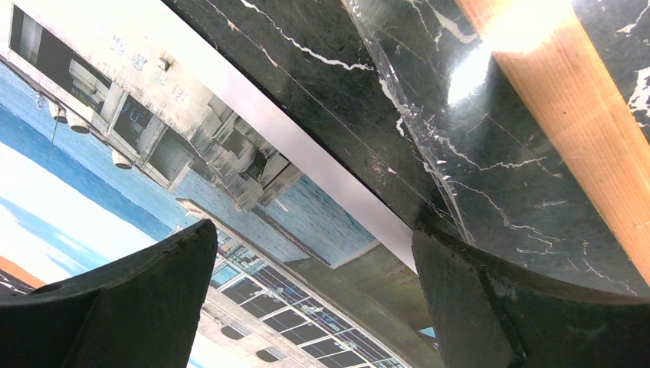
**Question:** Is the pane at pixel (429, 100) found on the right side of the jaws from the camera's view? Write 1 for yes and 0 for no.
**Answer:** 1

